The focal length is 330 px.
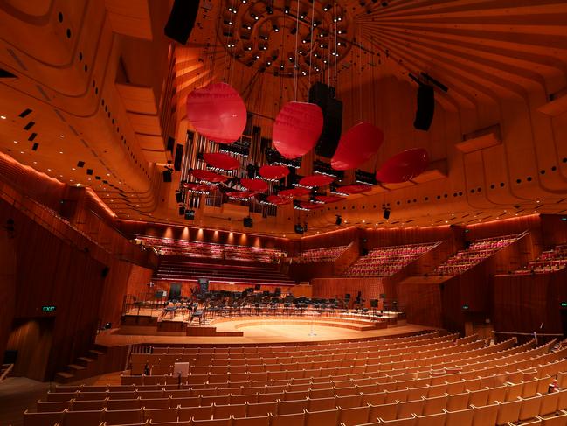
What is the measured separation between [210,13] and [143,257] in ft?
39.4

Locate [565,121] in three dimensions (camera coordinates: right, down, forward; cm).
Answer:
(822, -267, 948)

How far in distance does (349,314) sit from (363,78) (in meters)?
11.0

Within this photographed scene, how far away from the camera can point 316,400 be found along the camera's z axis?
3402 mm

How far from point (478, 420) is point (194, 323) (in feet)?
25.7

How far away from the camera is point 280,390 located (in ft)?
13.1

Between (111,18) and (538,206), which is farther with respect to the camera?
(538,206)

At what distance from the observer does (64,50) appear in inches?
174

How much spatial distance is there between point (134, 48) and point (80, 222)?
8528mm

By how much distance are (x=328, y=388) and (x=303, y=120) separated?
3.34 metres

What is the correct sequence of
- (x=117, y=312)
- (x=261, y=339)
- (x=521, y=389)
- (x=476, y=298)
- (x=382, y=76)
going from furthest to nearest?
(x=382, y=76) → (x=476, y=298) → (x=117, y=312) → (x=261, y=339) → (x=521, y=389)

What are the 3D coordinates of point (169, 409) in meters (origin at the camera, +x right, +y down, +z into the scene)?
(-1.06, 1.83, 3.03)

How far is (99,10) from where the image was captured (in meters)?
5.20

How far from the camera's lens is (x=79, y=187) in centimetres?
1321

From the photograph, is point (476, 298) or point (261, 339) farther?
point (476, 298)

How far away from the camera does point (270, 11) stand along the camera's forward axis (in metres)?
10.0

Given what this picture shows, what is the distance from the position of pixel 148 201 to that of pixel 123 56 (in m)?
8.27

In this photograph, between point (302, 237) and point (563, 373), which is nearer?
point (563, 373)

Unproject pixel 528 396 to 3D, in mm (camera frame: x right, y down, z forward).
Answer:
(3068, 2301, 4082)

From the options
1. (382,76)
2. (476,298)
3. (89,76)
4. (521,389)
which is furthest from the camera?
(382,76)

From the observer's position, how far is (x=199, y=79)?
1283 cm

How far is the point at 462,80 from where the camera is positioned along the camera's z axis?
36.6ft

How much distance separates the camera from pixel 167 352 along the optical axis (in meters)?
6.19
